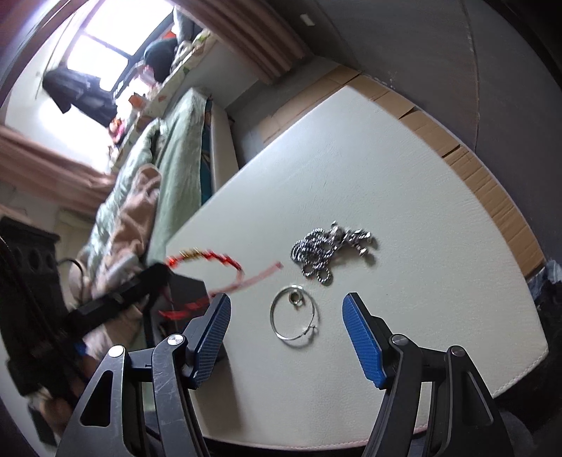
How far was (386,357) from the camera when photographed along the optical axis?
6.8 centimetres

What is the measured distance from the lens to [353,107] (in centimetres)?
21.4

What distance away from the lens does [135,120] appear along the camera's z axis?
1.31 meters

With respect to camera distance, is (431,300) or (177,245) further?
(177,245)

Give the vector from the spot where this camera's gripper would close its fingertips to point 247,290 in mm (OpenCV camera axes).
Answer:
(-41, 17, 102)

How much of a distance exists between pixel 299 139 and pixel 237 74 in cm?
155.1

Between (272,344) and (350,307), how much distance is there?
113 millimetres

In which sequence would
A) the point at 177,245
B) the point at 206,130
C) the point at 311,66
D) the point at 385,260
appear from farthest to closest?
the point at 311,66
the point at 206,130
the point at 177,245
the point at 385,260

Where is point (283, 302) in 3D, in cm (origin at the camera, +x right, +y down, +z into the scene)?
(0.0, 5.7, 19.8)

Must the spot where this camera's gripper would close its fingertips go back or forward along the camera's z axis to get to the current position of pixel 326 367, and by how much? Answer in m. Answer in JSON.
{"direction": "forward", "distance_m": 0.022}

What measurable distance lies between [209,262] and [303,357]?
189mm

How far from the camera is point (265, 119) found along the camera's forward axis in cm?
120.4

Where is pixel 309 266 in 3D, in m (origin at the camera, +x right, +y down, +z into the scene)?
(0.023, 0.022, 0.192)

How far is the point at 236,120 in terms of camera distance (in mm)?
1441

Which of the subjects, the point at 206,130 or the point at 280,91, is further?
the point at 280,91

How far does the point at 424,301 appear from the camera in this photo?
12.3 centimetres

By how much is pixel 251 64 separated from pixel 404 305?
63.13 inches

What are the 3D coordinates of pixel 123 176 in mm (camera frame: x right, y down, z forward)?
(-779, -313, 799)

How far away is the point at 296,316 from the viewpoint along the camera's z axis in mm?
185

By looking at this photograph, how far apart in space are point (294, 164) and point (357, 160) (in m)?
0.08

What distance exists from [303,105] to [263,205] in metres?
1.05

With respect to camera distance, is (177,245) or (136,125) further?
(136,125)

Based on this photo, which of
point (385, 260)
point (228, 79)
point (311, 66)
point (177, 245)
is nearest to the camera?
point (385, 260)

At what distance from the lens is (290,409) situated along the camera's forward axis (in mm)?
152

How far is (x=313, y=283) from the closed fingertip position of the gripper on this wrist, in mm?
62

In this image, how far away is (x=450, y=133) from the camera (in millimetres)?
505

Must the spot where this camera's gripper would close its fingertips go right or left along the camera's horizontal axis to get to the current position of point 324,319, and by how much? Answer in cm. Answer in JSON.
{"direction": "right", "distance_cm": 3.2}
